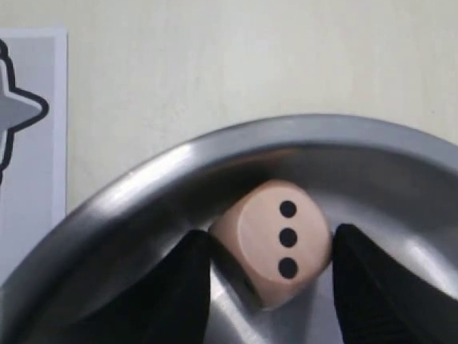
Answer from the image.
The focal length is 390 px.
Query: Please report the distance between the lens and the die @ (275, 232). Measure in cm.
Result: 11.1cm.
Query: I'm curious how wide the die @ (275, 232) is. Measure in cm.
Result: 2.9cm.
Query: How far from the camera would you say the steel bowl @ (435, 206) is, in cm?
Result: 12.9cm.
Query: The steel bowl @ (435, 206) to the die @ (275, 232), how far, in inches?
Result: 2.2in.
